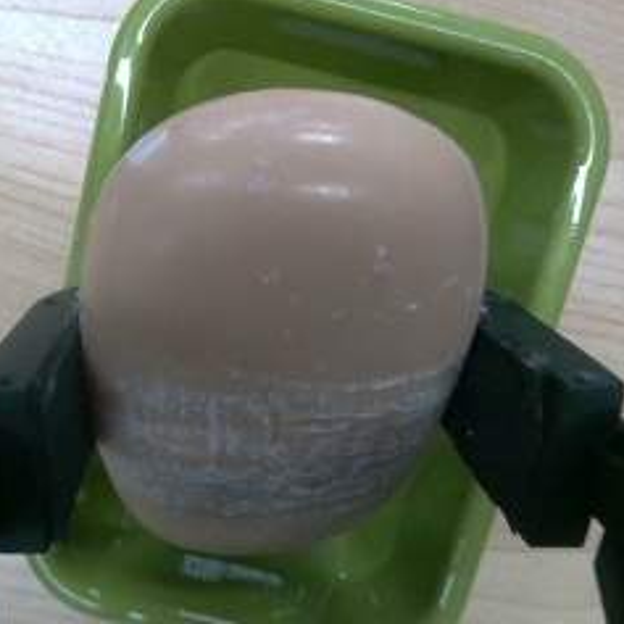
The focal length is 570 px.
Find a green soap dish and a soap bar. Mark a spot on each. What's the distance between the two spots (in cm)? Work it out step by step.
Green soap dish: at (467, 72), depth ≈ 10.2 cm
Soap bar: at (285, 261), depth ≈ 7.1 cm
Gap across the image ≈ 5.1 cm
Depth gap = 10.2 − 7.1 = 3.1 cm
Total distance = √(gap across the image² + depth gap²) = √(5.1² + 3.1²) = 6.0 cm
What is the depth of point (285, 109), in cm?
7.1
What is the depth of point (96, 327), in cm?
8.2
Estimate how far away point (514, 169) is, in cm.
12.1
